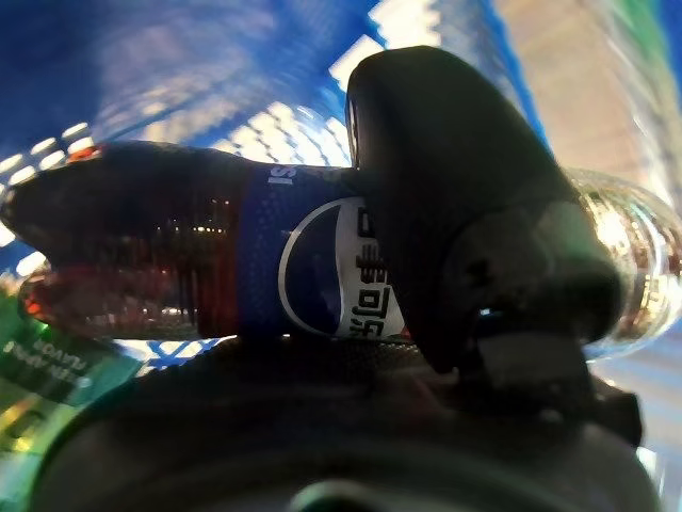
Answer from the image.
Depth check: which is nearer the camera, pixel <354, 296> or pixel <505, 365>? Pixel <505, 365>.
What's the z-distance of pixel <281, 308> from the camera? 7.6 cm.
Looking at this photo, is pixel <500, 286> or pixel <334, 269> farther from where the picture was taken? Pixel <334, 269>.
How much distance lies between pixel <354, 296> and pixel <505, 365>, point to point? 3.2 cm.
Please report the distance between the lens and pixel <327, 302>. 7.4 cm.
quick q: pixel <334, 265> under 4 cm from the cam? No.
